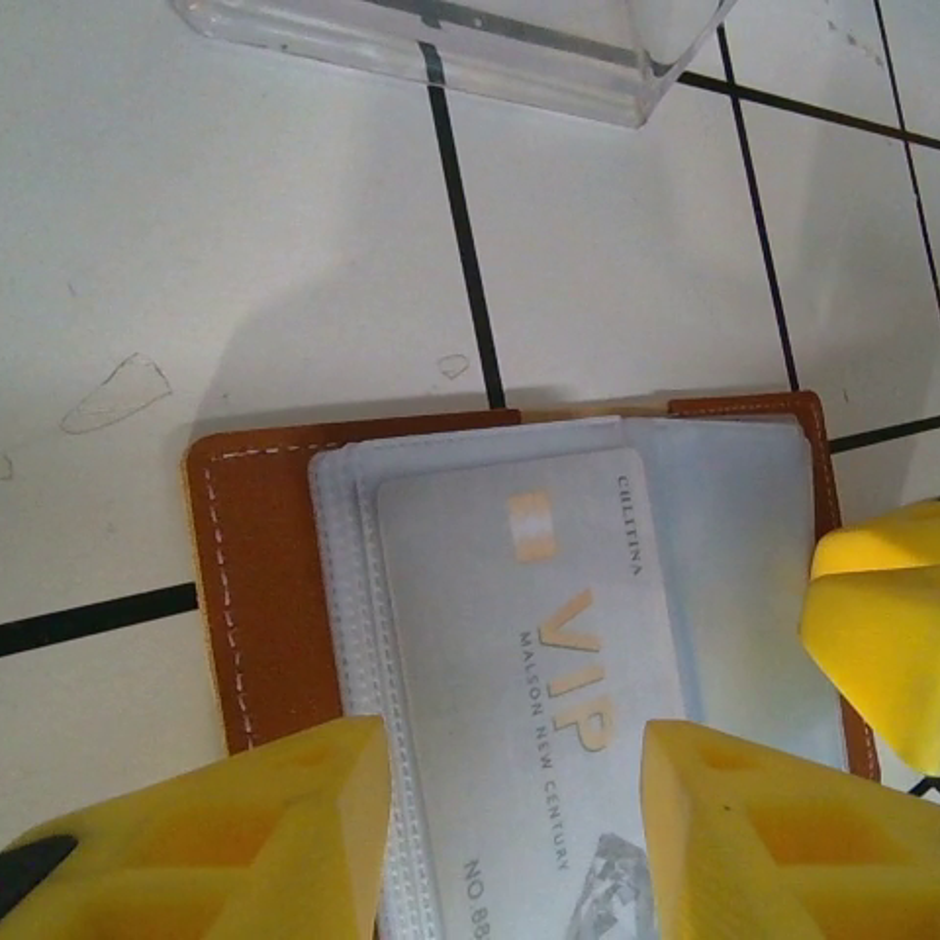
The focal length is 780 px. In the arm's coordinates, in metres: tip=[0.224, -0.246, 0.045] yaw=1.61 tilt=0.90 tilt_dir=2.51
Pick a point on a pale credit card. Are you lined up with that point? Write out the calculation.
Pale credit card: pixel (535, 657)
Spot straight below the gripper: (399, 732)
Gap right in the image: about 0.023 m
Gap up in the image: about 0.010 m
Image right, in the arm's axes = (cos(yaw), sin(yaw)) = (cos(1.61), sin(1.61)) = (-0.039, 0.999)
Image up, in the arm's axes = (-sin(yaw), cos(yaw)) = (-0.999, -0.039)
Move = gap right * image right + gap up * image up = 0.023 * (-0.039, 0.999) + 0.010 * (-0.999, -0.039) = (-0.011, 0.023) m
New position = tip + move = (0.224, -0.246) + (-0.011, 0.023) = (0.213, -0.223) m
Length of the move = sqrt((-0.011)^2 + 0.023^2) = 0.025 m
Lined up (within 0.02 m)? 0.025 >= 0.02, so no
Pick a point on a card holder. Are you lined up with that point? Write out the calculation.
Card holder: pixel (263, 586)
Spot straight below the gripper: (399, 732)
Gap right in the image: about -0.019 m
Gap up in the image: about 0.021 m
Image right, in the arm's axes = (cos(yaw), sin(yaw)) = (cos(1.61), sin(1.61)) = (-0.039, 0.999)
Image up, in the arm's axes = (-sin(yaw), cos(yaw)) = (-0.999, -0.039)
Move = gap right * image right + gap up * image up = -0.019 * (-0.039, 0.999) + 0.021 * (-0.999, -0.039) = (-0.020, -0.020) m
New position = tip + move = (0.224, -0.246) + (-0.020, -0.020) = (0.204, -0.266) m
Length of the move = sqrt((-0.020)^2 + (-0.020)^2) = 0.028 m
Lined up (within 0.02 m)? 0.028 >= 0.02, so no
